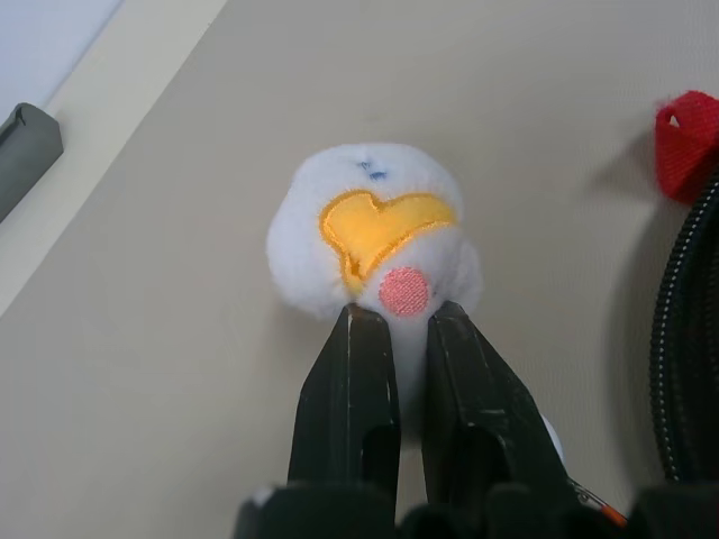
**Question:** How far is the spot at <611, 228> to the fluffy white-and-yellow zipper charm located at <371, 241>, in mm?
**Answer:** 69

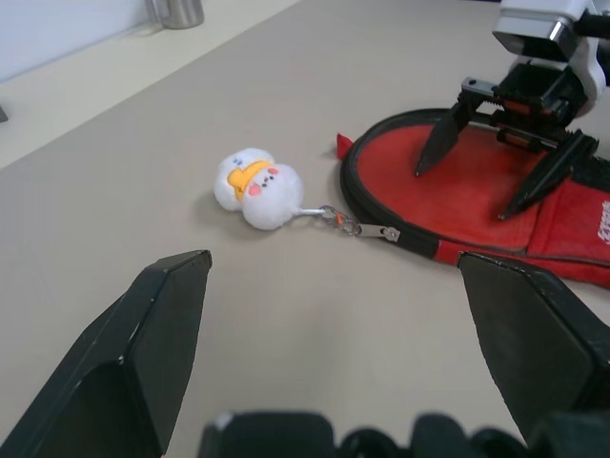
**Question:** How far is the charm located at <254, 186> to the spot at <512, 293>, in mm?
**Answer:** 200

